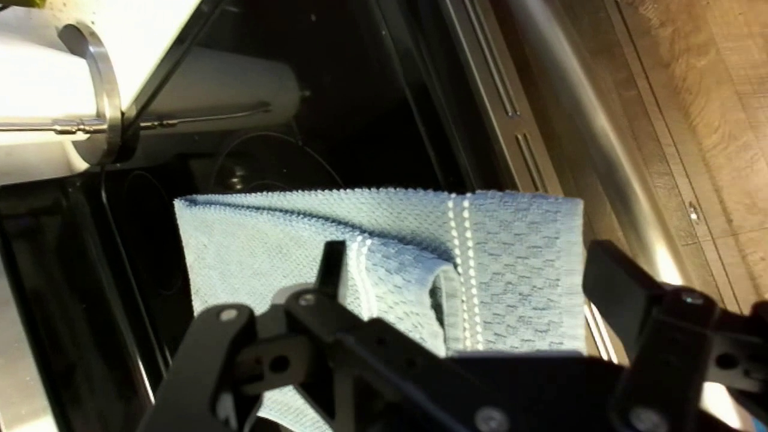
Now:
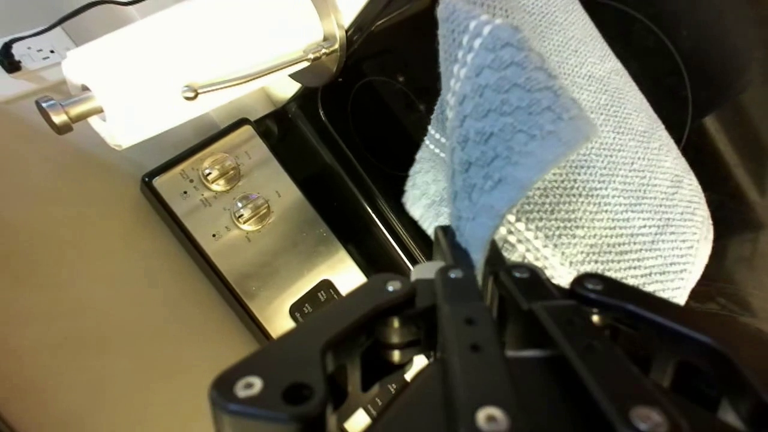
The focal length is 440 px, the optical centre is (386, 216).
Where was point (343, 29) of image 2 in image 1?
[119, 110]
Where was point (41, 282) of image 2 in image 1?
out of view
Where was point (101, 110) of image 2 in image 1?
out of view
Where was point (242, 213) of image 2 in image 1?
out of view
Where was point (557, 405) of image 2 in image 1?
on the gripper
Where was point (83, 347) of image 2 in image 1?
out of view
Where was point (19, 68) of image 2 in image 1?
out of view
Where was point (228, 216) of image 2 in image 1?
out of view
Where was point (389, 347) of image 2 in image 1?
moved
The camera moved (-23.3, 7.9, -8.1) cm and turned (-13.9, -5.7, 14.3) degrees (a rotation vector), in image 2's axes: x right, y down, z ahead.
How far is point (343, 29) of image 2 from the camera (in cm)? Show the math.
Same point in image 1: (119, 110)
Lens distortion: small
With the camera's turn undone = (119, 110) rotated by (13.9, 5.7, -14.3) degrees = (128, 67)
Shift in x = 128 − 343 = -215 px
Pixels from centre = 128 − 386 = -258 px
Depth = (focal length × move right − pixels from centre × move ahead) ÷ shift = (440 × (-23.3) − (-258) × (-8.1)) ÷ (-215) = (-10252 − 2089.8) ÷ (-215) = -12341.8 ÷ (-215) = 57.4 cm
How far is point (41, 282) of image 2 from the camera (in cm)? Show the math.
Same point in image 1: out of view, so can't triangulate
Depth ≈ 53.3 cm
